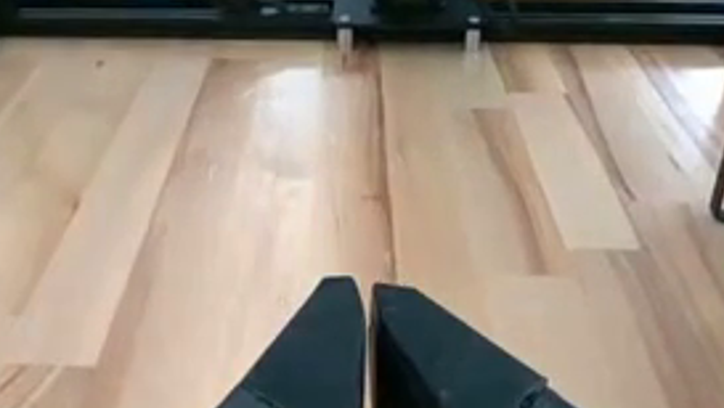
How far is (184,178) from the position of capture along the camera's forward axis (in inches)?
20.90

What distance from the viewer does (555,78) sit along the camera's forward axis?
0.674 meters

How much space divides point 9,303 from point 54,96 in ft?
0.823

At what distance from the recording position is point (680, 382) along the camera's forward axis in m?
0.392

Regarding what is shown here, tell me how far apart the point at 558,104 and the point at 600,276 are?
211 mm

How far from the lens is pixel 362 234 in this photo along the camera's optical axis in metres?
0.485

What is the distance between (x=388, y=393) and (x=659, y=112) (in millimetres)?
581

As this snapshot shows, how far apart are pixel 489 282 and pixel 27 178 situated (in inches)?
11.34

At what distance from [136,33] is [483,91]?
0.305 m

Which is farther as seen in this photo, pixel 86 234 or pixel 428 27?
pixel 428 27

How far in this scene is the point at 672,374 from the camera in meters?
0.396

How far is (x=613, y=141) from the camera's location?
0.589 meters

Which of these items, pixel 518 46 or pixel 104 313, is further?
pixel 518 46

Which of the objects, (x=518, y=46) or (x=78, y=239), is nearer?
(x=78, y=239)

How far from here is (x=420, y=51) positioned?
71.8cm

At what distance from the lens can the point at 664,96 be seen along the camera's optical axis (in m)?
0.650

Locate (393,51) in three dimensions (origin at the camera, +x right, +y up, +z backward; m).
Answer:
(0.026, 0.127, -0.717)

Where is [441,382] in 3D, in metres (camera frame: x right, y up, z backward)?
(0.007, -0.016, -0.078)

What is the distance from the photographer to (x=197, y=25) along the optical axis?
0.733 meters

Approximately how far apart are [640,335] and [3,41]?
0.569m

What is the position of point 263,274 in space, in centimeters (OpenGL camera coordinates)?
(-5.2, -3.6, -45.0)
